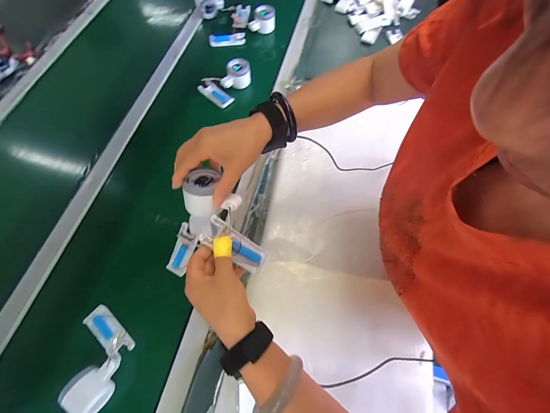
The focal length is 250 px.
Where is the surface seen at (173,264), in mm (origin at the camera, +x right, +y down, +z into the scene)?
(-202, 115, 497)

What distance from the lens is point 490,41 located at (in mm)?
199

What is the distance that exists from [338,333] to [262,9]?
891mm

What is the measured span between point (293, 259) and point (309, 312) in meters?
0.104

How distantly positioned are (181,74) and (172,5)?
0.908m

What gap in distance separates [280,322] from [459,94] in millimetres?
430

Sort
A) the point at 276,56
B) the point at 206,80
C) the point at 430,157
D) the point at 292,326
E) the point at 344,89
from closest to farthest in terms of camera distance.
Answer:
the point at 430,157
the point at 344,89
the point at 292,326
the point at 206,80
the point at 276,56

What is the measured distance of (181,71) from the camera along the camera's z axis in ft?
2.331

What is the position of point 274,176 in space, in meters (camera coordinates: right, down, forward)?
(-0.001, -0.070, 0.581)

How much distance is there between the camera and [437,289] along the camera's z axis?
23.2cm

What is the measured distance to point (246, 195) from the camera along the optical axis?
54.5 cm

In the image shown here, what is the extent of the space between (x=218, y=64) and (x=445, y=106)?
69.5 centimetres

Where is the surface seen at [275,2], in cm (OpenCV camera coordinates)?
(0.1, -107.1, 131.0)

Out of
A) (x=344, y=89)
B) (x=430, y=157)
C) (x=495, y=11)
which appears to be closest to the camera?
(x=495, y=11)

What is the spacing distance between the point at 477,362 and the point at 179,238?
454mm

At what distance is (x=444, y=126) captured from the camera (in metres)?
0.248

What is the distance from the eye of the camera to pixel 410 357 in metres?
0.432

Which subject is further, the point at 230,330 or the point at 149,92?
the point at 149,92

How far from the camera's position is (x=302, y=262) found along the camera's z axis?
1.668 feet

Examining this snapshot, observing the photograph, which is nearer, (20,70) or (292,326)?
(292,326)

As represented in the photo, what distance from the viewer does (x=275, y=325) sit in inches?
18.21

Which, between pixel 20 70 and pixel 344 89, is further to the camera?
pixel 20 70

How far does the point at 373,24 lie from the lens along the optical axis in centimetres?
80.6
